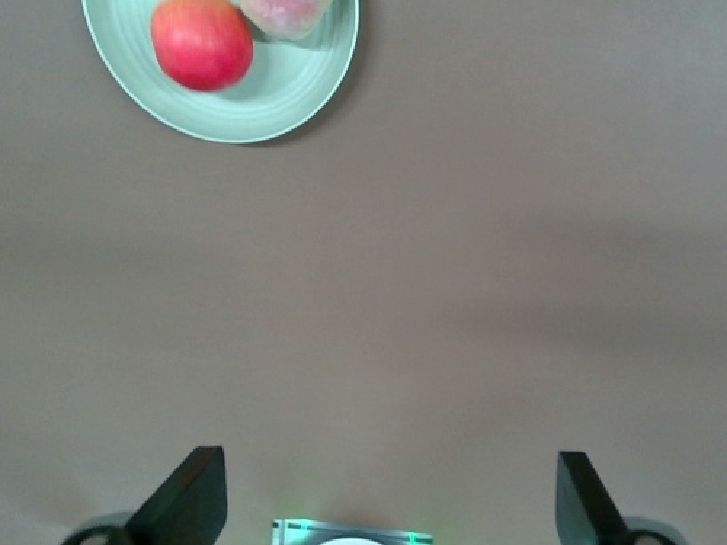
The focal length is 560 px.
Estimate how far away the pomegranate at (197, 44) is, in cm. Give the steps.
Physical span ≈ 6.7 cm
Endpoints: (175, 79), (227, 0)
Span in pixels = √((227 − 175)² + (79 − 0)²) = 95 px
Depth = focal length × physical span ÷ span in pixels = 560 × 6.7 ÷ 95 = 39.5 cm
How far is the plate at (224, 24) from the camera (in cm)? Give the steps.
Physical span ≈ 22.6 cm
Endpoints: (87, 24), (358, 24)
Span in pixels = 358 − 87 = 271 px
Depth = focal length × physical span ÷ span in pixels = 560 × 22.6 ÷ 271 = 46.7 cm
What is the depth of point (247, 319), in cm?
58.1
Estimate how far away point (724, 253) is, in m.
0.57
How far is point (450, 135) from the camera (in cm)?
52.5
